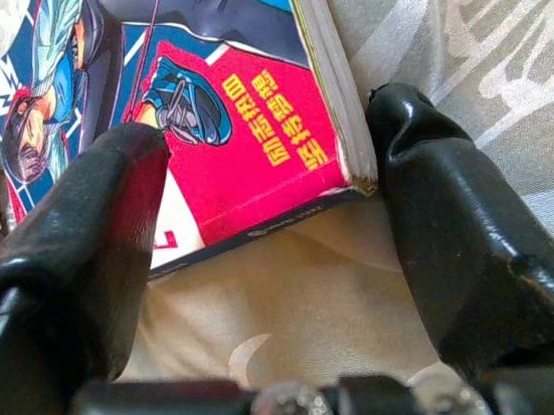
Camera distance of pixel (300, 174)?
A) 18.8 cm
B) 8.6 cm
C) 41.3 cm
B
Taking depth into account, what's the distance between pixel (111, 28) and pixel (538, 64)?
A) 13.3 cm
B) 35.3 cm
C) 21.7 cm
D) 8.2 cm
A
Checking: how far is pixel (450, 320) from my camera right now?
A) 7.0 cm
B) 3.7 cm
A
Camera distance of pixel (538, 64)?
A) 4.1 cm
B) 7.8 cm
B
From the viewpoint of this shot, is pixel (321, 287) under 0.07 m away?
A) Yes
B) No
B
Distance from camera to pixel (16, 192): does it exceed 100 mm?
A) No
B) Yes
B
